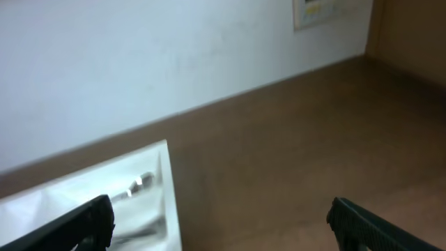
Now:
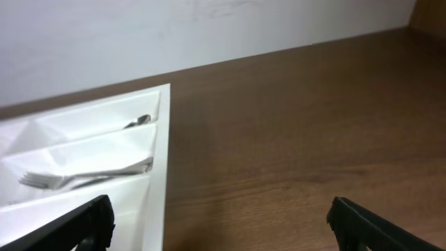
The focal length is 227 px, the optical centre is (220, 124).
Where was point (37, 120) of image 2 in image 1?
[48, 192]
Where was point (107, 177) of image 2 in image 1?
[123, 240]
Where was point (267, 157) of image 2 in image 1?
[260, 204]
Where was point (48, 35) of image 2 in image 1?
[44, 104]
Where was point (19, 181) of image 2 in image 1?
out of view
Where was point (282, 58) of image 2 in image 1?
[261, 96]
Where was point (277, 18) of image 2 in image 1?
[251, 61]
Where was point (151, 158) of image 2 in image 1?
[160, 216]
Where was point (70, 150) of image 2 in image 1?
hidden
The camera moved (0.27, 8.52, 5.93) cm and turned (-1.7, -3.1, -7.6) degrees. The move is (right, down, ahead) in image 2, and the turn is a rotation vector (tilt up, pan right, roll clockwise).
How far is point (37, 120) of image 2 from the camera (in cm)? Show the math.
Same point in image 1: (48, 192)
Lens distortion: small
Without the rotation = (48, 192) rotated by (1.7, 3.1, 7.6) degrees = (61, 161)
Disparity in y = 161 - 120 = 41 px
Pixels from centre = 161 - 124 = 37 px
Depth = (focal length · move down - pixels from centre · move ahead) / disparity = (227 · 8.52 - 37 · 5.93) / 41 = (1934.04 - 219.41) / 41 = 1714.63 / 41 = 41.8 cm
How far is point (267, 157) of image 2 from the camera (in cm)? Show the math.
Same point in image 1: (260, 204)
Lens distortion: small
Without the rotation = (260, 204) rotated by (1.7, 3.1, 7.6) degrees = (262, 203)
Disparity in y = 203 - 157 = 46 px
Pixels from centre = 203 - 124 = 79 px
Depth = (focal length · move down - pixels from centre · move ahead) / disparity = (227 · 8.52 - 79 · 5.93) / 46 = (1934.04 - 468.47) / 46 = 1465.57 / 46 = 31.9 cm
